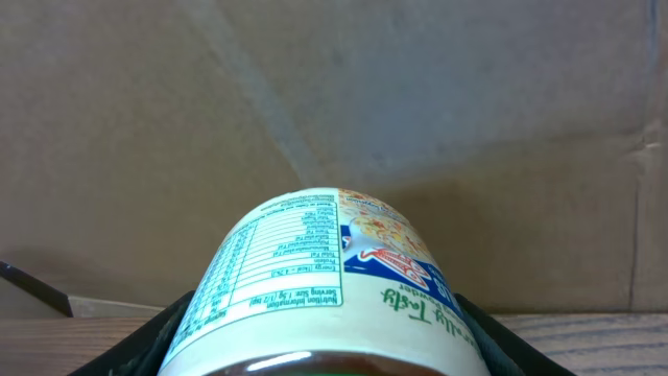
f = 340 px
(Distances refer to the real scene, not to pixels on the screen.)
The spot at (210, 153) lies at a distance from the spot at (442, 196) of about 0.130 metres.
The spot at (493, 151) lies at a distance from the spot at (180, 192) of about 0.195 metres.
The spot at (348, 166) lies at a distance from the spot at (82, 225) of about 0.291 metres.
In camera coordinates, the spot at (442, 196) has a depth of 0.171 metres.
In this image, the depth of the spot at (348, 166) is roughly 0.173 metres.
